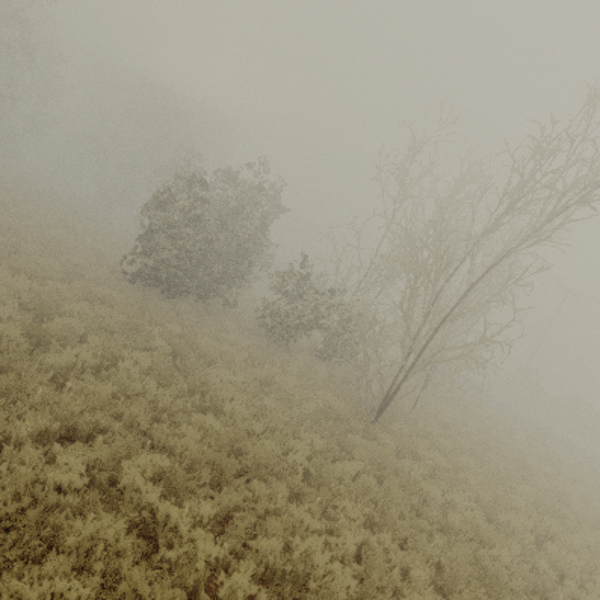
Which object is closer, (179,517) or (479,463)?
(179,517)

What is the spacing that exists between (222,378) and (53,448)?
585cm

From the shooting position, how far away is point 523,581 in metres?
8.12

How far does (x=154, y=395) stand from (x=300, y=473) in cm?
336

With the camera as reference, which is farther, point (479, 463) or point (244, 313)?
point (244, 313)

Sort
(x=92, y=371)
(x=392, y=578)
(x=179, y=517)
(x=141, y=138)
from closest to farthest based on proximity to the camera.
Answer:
(x=179, y=517) < (x=392, y=578) < (x=92, y=371) < (x=141, y=138)

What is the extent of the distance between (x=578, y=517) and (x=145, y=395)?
40.1ft

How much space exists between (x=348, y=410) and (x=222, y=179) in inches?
685

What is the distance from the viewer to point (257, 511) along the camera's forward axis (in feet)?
22.9

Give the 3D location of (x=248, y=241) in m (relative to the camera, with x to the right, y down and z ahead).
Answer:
(-2.18, -2.50, 22.24)

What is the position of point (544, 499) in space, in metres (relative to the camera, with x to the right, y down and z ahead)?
(7.44, 6.06, 13.56)

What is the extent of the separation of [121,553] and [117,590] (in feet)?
1.28

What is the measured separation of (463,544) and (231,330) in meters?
11.6

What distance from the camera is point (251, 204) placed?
25113 millimetres

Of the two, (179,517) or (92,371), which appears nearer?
(179,517)

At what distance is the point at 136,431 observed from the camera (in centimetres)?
811

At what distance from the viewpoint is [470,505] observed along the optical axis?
11.0m

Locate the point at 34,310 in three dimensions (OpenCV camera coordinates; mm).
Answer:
(-6088, 325, 11770)

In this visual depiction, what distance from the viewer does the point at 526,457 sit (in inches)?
775

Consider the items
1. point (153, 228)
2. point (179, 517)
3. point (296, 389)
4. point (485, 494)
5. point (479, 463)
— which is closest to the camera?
point (179, 517)

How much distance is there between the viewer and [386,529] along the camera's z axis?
8.07 metres

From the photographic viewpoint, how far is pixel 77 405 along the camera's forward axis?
315 inches

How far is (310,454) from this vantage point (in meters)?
10.1
